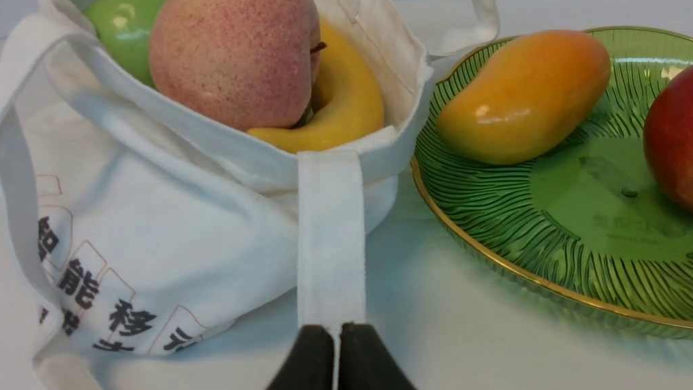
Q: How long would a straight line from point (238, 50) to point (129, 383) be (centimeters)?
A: 15.3 centimeters
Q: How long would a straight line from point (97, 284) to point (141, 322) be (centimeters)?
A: 2.4 centimeters
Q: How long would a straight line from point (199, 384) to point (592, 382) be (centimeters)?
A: 16.8 centimeters
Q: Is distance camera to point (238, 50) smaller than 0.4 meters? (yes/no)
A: yes
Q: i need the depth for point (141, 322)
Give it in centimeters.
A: 25.6 centimeters
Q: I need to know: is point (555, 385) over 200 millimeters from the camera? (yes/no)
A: yes
